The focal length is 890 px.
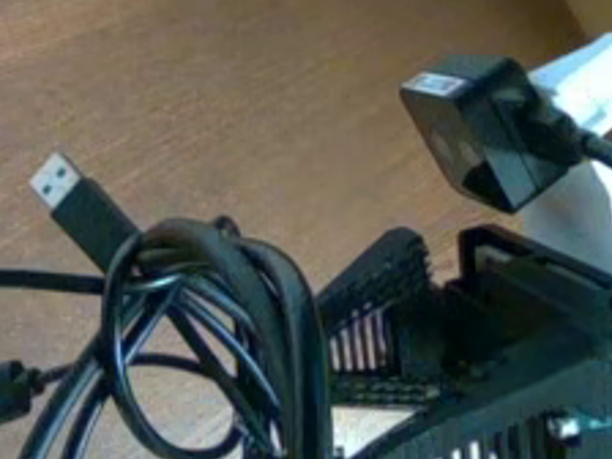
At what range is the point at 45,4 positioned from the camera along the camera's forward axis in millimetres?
554

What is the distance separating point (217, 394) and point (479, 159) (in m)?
0.321

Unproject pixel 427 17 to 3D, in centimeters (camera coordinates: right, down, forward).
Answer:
(10.9, -18.9, 78.2)

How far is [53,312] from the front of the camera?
0.494m

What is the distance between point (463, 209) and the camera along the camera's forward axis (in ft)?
2.385

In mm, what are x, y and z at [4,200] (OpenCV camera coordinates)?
(-167, -16, 497)

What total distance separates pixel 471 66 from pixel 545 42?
2.201ft

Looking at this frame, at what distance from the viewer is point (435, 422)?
0.728 feet

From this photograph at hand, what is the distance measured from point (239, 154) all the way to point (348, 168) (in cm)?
9.6

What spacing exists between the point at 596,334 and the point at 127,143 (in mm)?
391

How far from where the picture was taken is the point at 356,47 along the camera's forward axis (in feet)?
2.344

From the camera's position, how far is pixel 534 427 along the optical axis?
0.737 ft

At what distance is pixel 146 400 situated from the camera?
50.8 cm

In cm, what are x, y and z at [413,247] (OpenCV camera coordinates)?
(3.8, 0.6, 31.1)

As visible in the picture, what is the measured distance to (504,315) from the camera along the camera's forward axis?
0.269 metres

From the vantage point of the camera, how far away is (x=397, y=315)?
311 millimetres
